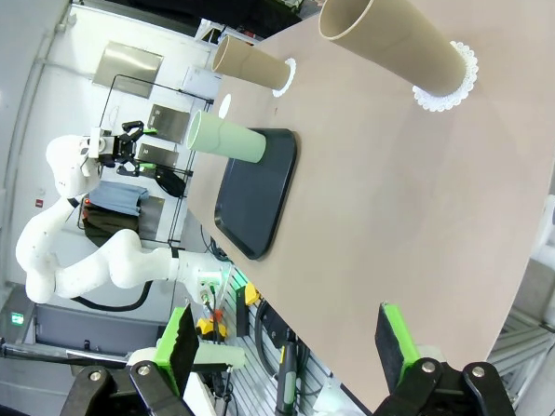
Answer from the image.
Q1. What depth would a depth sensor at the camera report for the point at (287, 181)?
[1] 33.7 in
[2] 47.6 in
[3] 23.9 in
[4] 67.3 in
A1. [3]

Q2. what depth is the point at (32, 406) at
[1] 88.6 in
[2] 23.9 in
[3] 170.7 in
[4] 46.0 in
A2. [1]

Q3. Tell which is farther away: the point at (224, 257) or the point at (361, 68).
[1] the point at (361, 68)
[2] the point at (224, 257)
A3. [2]

